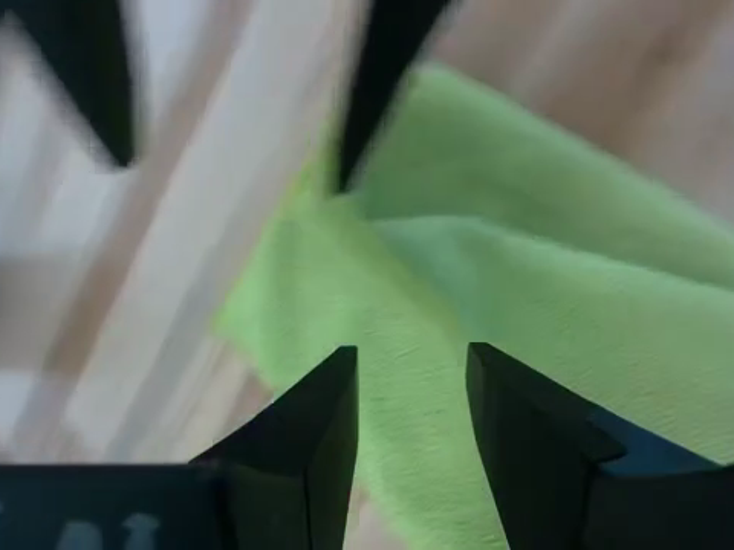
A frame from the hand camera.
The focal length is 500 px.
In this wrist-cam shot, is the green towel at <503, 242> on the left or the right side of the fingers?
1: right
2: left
1

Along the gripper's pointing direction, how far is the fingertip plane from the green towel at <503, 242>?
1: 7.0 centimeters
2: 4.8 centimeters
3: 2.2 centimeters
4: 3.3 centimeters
1

